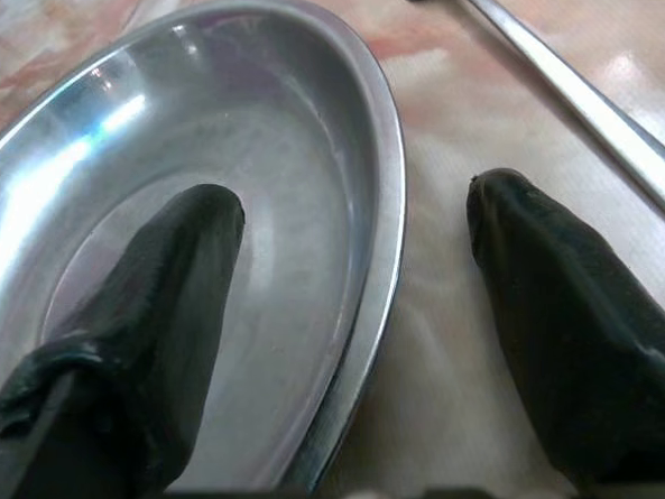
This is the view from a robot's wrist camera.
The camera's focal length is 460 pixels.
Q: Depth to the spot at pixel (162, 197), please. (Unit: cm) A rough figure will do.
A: ~16 centimetres.
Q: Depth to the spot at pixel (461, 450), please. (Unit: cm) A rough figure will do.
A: ~8 centimetres.
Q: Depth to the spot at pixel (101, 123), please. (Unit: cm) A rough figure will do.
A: ~18 centimetres.
